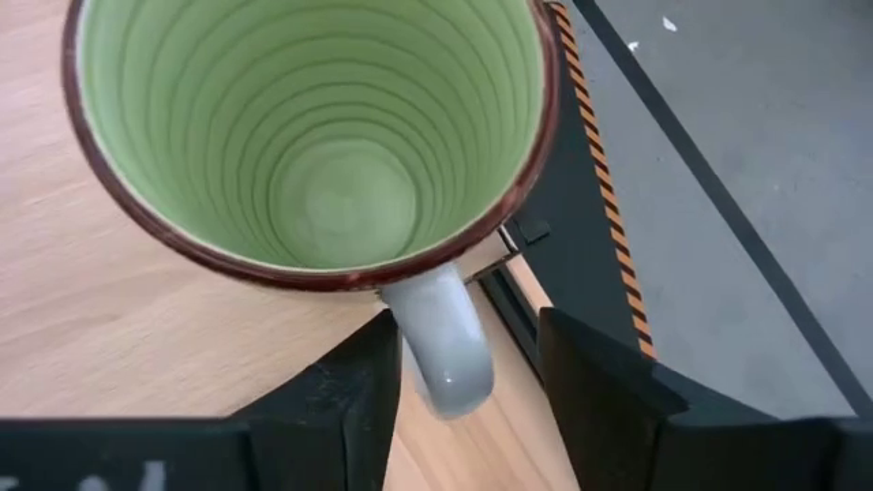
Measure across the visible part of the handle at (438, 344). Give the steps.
Actual size ~ 1.7 cm
Edges: (414, 355), (480, 327)
Size in the image = sqrt((480 - 414)**2 + (355 - 327)**2) = 72 px
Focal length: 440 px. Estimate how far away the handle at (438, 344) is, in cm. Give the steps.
Distance from the camera = focal length * actual size / size in the image = 440 * 1.7 / 72 = 10.4 cm
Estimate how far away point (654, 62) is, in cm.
139.6
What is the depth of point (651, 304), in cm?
122.0
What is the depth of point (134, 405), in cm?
15.6
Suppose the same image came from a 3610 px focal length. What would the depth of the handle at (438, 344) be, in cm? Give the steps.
Distance from the camera = focal length * actual size / size in the image = 3610 * 1.7 / 72 = 85.2 cm
